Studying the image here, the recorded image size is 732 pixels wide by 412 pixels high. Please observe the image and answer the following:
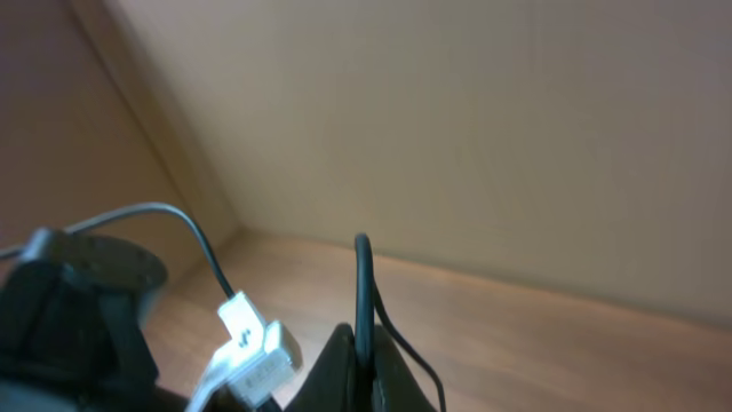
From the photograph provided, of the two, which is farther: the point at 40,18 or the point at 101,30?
the point at 101,30

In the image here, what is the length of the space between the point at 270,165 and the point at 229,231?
0.32m

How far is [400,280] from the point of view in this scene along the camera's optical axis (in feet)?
2.50

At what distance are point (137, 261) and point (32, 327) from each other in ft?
0.18

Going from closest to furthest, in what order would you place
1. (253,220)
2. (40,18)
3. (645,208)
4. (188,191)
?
(645,208), (40,18), (188,191), (253,220)

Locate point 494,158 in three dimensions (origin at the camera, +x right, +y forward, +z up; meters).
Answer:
(0.201, 0.563, 0.071)

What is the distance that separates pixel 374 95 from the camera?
60.5 centimetres

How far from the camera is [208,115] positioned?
0.87 m

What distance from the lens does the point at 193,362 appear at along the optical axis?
2.384 feet

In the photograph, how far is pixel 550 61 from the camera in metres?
0.45

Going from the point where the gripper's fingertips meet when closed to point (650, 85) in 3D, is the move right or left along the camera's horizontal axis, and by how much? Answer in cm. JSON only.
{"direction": "right", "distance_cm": 32.3}

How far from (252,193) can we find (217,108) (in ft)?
0.78

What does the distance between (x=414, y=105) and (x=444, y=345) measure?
1.289ft

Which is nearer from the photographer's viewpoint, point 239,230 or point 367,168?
point 367,168

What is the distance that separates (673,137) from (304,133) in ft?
1.89

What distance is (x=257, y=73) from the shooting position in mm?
709

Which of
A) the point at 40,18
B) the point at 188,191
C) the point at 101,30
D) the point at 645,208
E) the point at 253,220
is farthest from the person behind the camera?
the point at 253,220

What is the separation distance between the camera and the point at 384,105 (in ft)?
1.99

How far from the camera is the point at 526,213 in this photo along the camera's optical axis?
1.943ft

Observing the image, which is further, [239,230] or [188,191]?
[239,230]

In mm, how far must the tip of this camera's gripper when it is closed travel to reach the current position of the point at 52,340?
184

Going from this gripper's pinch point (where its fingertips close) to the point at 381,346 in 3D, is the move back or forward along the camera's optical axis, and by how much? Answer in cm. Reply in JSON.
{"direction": "back", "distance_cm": 1.8}

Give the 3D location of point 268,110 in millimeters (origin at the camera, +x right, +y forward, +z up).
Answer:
(-191, 756, 193)

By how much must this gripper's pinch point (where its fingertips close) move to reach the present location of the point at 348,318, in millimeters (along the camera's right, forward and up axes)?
(-27, 624, -185)

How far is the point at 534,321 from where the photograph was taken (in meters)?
0.61

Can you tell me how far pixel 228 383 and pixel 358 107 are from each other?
507mm

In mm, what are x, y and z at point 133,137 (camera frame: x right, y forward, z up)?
(-522, 840, 153)
